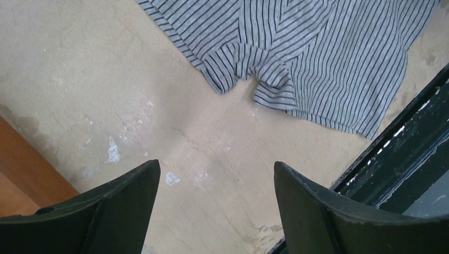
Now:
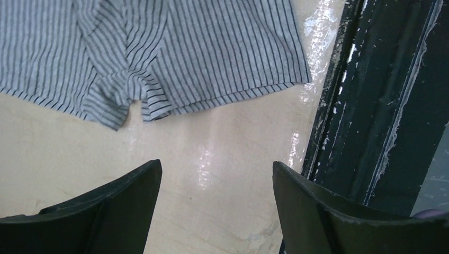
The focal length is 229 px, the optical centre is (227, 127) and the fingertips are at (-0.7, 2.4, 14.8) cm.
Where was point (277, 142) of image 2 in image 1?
[323, 166]
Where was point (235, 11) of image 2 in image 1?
[359, 61]
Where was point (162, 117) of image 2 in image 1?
[276, 109]
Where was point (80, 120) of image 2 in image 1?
[187, 65]
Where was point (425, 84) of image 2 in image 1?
[421, 172]
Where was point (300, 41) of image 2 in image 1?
[386, 111]
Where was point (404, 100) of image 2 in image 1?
[407, 176]
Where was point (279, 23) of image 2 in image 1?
[384, 91]
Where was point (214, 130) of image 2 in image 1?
[289, 136]
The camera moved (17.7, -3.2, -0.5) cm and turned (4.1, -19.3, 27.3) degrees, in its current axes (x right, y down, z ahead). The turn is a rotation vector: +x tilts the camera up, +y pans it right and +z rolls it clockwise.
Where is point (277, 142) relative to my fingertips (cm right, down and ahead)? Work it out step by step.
Match in image 1: (323, 166)
Lens distortion: small
With the camera's turn undone = (323, 166) rotated by (-4.1, 19.3, -27.3) degrees = (447, 112)
Shift in x = 447 - 277 = 170 px
Pixels from centre = 447 - 227 = 220 px
Depth = (focal length * move right - pixels from centre * move ahead) / shift = (229 * 17.7 - 220 * (-0.5)) / 170 = (4053.3 - (-110)) / 170 = 4163.3 / 170 = 24.5 cm
Right of the camera = (x - centre x) * depth / focal length = (277 - 227) * 24.5 / 229 = 5.3 cm
Down from the camera = (y - centre y) * depth / focal length = (142 - 127) * 24.5 / 229 = 1.6 cm
From the fingertips = (right, down, depth) - fingertips = (5.3, 1.6, 24.5) - (-0.7, 2.4, 14.8) = (6.0, -0.8, 9.7) cm
Is that point where the fingertips would close? no
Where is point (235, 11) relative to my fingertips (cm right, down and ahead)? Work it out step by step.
Match in image 1: (359, 61)
Lens distortion: small
With the camera's turn undone = (359, 61) rotated by (-4.1, 19.3, -27.3) degrees = (422, -23)
Shift in x = 422 - 235 = 187 px
Pixels from centre = 422 - 227 = 195 px
Depth = (focal length * move right - pixels from centre * move ahead) / shift = (229 * 17.7 - 195 * (-0.5)) / 187 = (4053.3 - (-97.5)) / 187 = 4150.8 / 187 = 22.2 cm
Right of the camera = (x - centre x) * depth / focal length = (235 - 227) * 22.2 / 229 = 0.8 cm
Down from the camera = (y - centre y) * depth / focal length = (11 - 127) * 22.2 / 229 = -11.2 cm
From the fingertips = (right, down, depth) - fingertips = (0.8, -11.2, 22.2) - (-0.7, 2.4, 14.8) = (1.5, -13.6, 7.4) cm
Is that point where the fingertips would close? no
